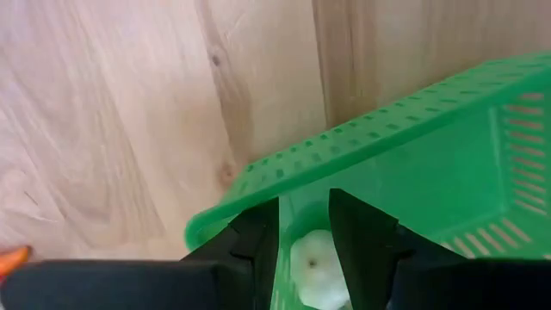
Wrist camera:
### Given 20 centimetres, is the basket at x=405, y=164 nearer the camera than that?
yes

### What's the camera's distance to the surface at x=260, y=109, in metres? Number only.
0.129

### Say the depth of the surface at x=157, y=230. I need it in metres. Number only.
0.149

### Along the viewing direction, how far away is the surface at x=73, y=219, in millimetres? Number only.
143

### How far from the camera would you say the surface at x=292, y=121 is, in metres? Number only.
0.133

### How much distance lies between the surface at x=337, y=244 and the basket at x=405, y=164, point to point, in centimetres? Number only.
7.4

